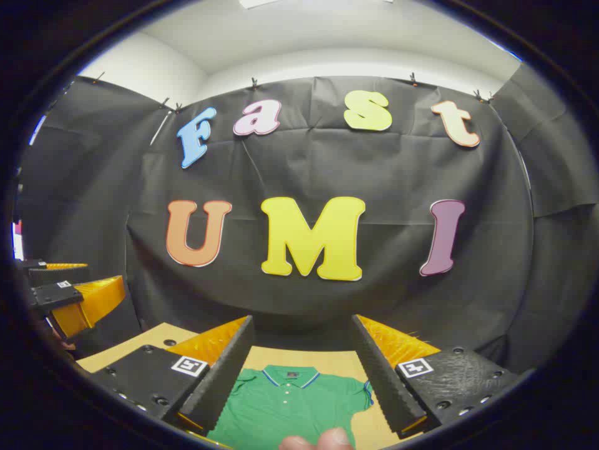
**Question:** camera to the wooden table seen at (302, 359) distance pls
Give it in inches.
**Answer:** approx. 21.9 inches

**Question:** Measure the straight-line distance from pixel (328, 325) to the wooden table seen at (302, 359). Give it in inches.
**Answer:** approx. 6.9 inches

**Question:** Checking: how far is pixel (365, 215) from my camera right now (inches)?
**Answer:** approx. 25.3 inches

